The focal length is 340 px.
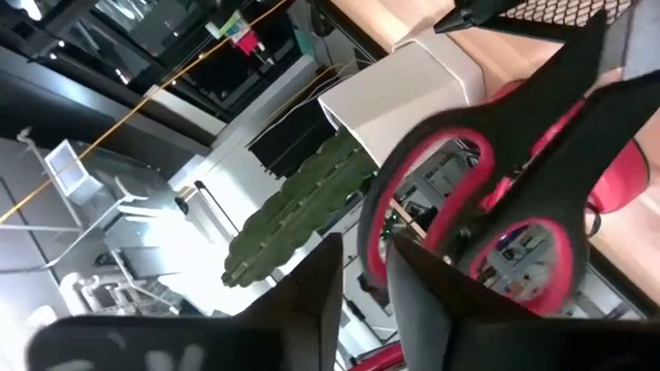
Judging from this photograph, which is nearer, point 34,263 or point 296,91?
point 34,263

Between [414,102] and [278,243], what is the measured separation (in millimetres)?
213

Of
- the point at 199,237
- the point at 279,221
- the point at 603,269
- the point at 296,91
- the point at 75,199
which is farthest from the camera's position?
the point at 296,91

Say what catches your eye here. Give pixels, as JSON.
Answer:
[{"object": "red-and-black-handled scissors", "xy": [465, 210]}]

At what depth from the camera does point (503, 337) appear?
42 millimetres

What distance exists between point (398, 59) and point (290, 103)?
490.3 cm

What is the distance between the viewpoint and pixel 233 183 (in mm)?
4709

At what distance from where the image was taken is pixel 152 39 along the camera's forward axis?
12.290ft

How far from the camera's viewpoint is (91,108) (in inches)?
132.68

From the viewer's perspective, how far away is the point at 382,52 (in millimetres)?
496

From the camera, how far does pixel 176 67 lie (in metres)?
4.021

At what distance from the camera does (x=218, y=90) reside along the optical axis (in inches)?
191.68

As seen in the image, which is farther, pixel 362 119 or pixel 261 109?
pixel 261 109

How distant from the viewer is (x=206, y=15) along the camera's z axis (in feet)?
7.124

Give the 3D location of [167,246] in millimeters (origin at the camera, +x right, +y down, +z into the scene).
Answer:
(-1640, 571, 3292)

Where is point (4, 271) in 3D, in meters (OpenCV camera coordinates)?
(-2.272, 0.570, 2.291)

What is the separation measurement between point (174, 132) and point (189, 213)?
1.137 meters

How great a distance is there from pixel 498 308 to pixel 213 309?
3.439m
